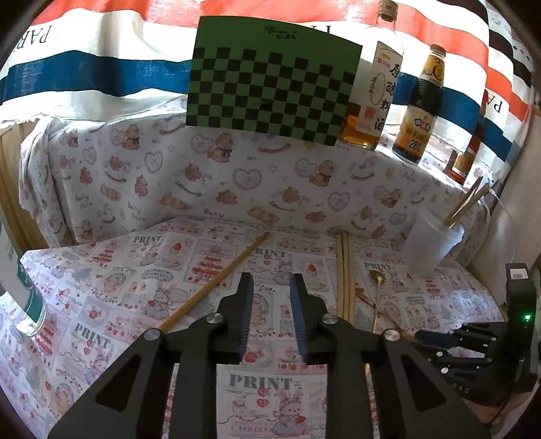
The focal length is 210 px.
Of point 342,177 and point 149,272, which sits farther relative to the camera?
point 342,177

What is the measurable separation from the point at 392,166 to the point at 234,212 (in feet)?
0.80

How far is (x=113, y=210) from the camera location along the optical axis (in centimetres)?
28.1

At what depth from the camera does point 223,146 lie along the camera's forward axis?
9.16 inches

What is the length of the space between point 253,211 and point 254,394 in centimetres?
22.9

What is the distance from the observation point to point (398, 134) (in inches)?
11.58

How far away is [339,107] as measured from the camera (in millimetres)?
192

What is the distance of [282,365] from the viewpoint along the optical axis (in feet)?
0.51

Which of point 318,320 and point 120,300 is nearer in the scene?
point 318,320

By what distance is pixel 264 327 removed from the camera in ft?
0.61

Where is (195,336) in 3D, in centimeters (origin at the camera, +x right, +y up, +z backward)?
(-2.6, -3.9, -6.3)

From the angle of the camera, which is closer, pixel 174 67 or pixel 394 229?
pixel 174 67

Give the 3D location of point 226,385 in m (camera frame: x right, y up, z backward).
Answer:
(-0.035, -0.132, -0.132)

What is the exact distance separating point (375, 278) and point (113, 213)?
1.417ft

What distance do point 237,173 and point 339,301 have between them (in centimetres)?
20.1

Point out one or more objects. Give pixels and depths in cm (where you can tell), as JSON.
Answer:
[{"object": "single chopstick", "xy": [213, 282], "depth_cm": 21.6}, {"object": "clear bottle", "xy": [17, 280]}, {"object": "green checkered board", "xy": [271, 81], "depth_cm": 17.4}]

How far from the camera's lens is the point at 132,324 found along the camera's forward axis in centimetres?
15.4

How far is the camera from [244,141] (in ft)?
0.76
